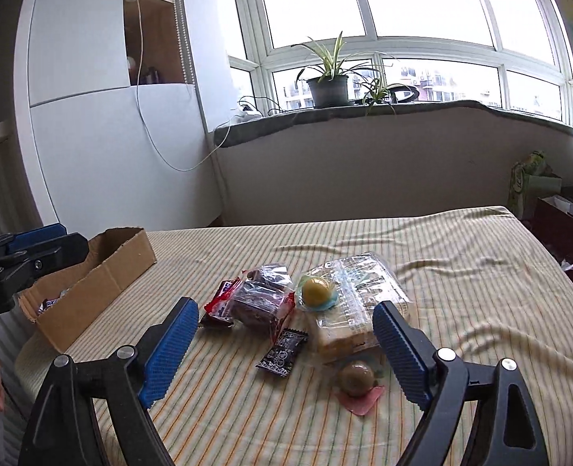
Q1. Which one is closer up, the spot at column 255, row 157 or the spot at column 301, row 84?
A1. the spot at column 255, row 157

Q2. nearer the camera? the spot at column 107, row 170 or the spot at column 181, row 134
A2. the spot at column 107, row 170

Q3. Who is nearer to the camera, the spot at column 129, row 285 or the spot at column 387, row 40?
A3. the spot at column 129, row 285

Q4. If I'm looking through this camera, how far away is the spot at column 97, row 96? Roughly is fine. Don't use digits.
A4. thirty-nine centimetres

